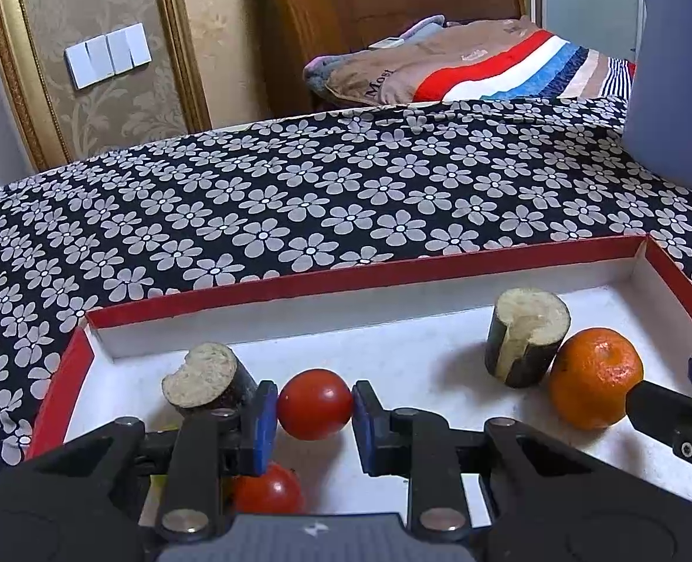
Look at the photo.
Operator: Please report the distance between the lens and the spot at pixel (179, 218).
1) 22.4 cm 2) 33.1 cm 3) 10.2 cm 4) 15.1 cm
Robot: 2
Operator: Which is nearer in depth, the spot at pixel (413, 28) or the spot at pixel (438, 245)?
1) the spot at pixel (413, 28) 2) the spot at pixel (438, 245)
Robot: 2
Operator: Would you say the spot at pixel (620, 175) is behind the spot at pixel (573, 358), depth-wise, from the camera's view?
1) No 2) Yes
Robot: 2
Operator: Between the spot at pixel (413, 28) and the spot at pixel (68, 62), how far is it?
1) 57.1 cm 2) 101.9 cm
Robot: 2
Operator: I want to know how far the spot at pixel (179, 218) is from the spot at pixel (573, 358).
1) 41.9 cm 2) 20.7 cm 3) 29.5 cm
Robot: 3
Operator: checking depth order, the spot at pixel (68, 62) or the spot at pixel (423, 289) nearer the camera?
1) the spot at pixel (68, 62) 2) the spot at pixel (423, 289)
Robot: 2
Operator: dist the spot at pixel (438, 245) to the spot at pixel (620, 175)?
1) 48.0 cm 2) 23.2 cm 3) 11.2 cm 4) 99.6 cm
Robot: 2
